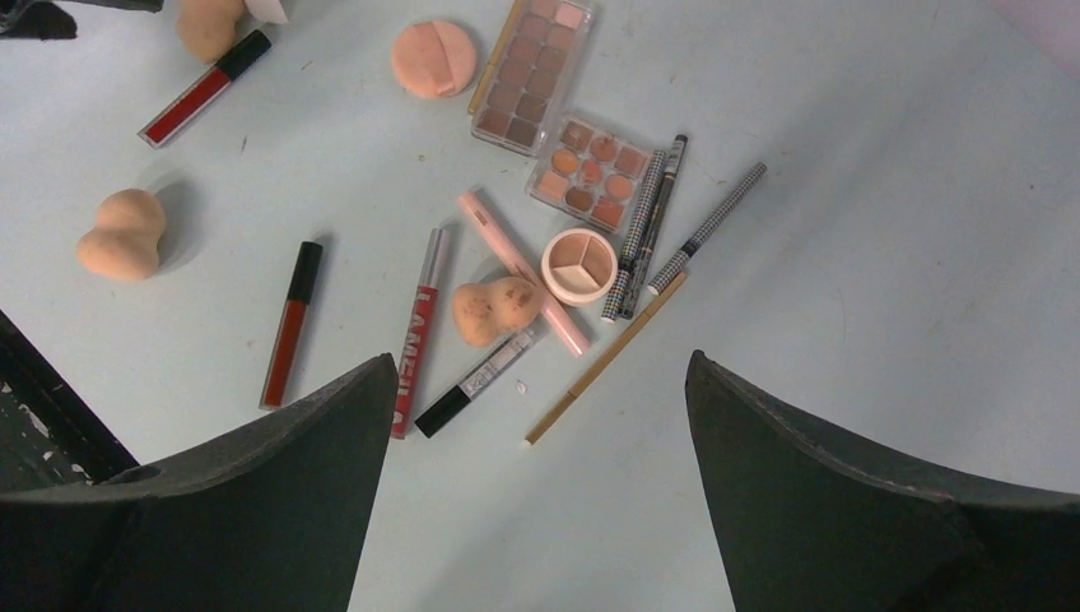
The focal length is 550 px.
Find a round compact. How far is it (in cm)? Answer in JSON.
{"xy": [578, 264], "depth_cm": 35.6}
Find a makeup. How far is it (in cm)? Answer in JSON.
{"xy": [231, 66], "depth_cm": 36.1}
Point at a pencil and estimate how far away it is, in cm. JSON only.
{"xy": [650, 311], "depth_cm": 36.5}
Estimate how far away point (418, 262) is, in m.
0.357
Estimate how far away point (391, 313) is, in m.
0.347
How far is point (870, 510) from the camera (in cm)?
6.6
